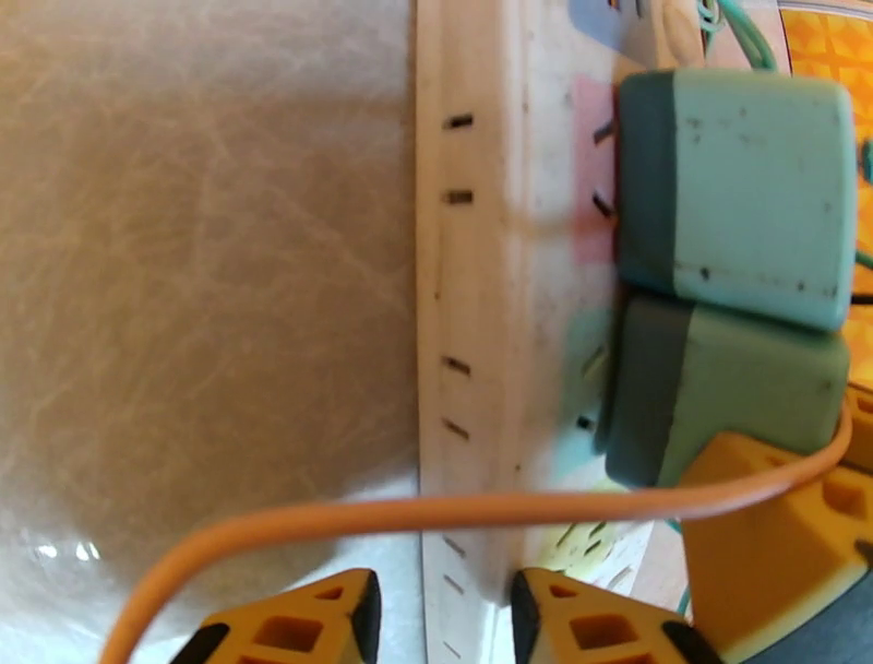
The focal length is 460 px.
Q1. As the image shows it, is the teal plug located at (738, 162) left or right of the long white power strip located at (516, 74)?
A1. right

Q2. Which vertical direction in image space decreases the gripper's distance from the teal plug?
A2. up

